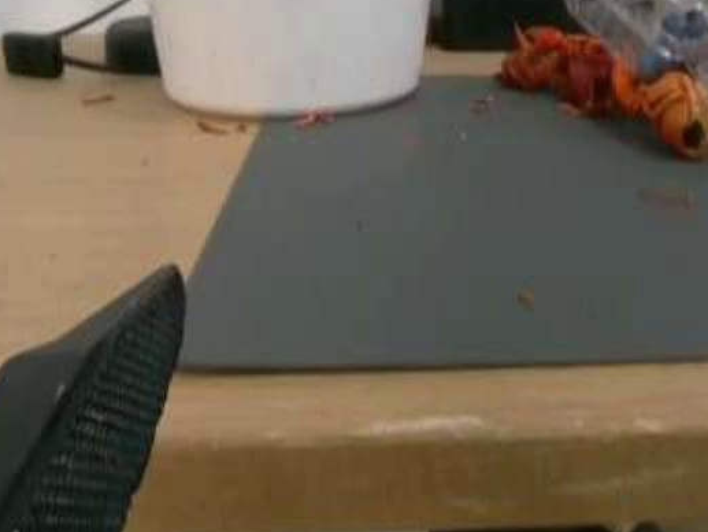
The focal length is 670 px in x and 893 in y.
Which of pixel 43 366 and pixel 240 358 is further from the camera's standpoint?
pixel 240 358

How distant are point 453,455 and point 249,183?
0.625 ft

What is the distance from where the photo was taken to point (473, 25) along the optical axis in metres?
0.674

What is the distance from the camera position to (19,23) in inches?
31.12

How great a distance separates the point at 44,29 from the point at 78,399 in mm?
806

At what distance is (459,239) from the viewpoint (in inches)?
10.56

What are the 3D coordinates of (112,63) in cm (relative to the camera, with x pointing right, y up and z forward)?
(-21.0, 13.3, 59.2)

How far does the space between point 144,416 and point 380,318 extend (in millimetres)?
116

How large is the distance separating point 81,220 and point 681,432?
244mm

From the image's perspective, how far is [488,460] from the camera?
17.1 centimetres

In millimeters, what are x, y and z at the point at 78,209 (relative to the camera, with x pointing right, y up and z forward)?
(-124, 20, 310)

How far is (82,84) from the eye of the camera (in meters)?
0.537

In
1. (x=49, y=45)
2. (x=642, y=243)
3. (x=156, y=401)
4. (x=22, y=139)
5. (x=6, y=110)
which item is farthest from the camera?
(x=49, y=45)

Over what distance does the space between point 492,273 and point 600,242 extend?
5.3cm

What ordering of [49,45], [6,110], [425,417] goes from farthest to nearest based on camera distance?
[49,45] → [6,110] → [425,417]

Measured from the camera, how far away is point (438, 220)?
0.286 meters

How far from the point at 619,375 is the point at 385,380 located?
67 mm

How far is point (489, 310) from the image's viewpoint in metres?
0.220

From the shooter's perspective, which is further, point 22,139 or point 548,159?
point 22,139

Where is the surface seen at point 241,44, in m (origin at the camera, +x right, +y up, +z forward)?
(-0.068, 0.102, 0.410)

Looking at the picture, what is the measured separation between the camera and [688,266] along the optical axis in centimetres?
24.3

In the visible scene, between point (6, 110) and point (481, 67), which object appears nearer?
point (6, 110)

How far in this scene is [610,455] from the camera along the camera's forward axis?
0.557 feet
